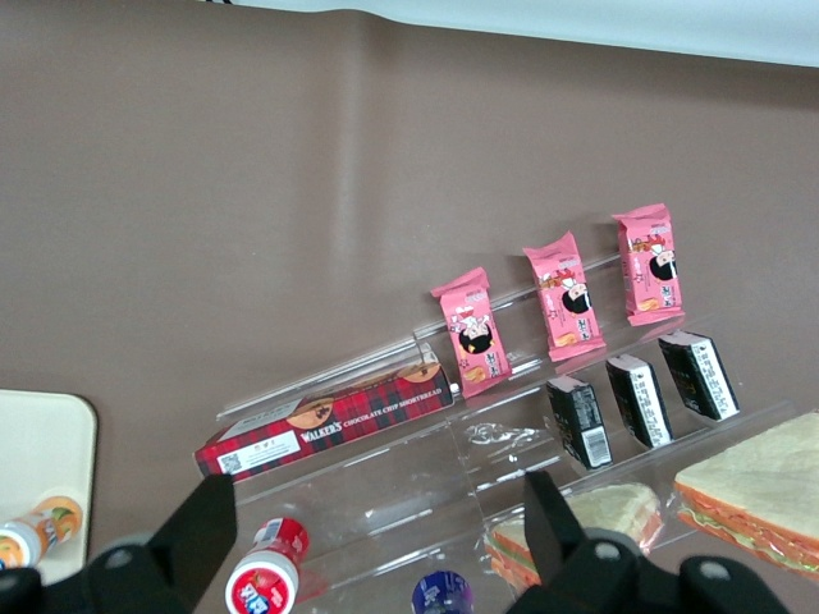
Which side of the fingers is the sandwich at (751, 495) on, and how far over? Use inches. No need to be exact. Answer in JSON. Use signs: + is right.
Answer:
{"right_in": 10}
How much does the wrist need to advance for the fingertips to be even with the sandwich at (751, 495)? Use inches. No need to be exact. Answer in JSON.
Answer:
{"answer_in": 8}
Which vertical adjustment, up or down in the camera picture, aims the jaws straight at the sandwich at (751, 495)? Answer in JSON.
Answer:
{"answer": "down"}
